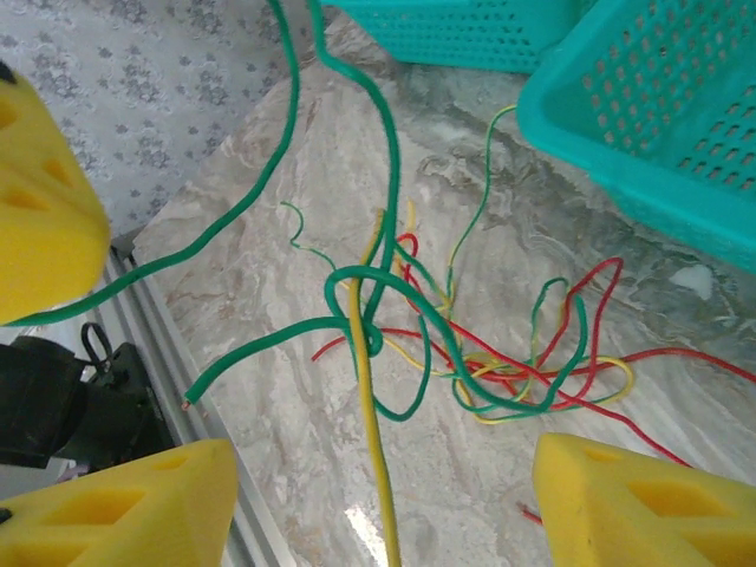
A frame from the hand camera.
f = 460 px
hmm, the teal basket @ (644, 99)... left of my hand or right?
Right.
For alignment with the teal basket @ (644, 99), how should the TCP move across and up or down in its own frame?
Right 0.155m, then up 0.055m.
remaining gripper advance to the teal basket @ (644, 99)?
Approx. 0.219m.
